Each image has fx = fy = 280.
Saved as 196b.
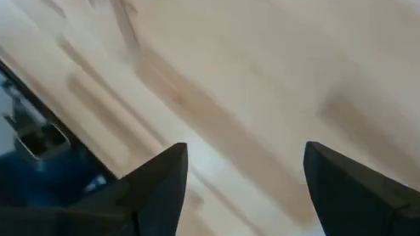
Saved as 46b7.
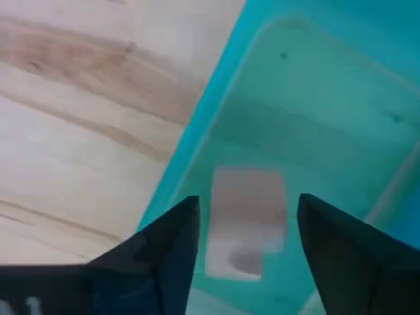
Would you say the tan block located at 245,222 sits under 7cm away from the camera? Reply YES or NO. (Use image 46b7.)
NO
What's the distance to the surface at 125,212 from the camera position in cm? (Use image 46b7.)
17.5cm
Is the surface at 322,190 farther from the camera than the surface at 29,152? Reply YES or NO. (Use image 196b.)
NO
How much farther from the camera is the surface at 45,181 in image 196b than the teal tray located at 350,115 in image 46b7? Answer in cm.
19.0cm
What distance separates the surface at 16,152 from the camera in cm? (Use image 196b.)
33.5cm
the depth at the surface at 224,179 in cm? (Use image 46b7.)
11.2cm
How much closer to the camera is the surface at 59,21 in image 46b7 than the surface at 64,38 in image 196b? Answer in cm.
15.8cm
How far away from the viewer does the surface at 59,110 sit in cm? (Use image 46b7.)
16.2cm
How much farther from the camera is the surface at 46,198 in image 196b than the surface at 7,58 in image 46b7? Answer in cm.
19.9cm
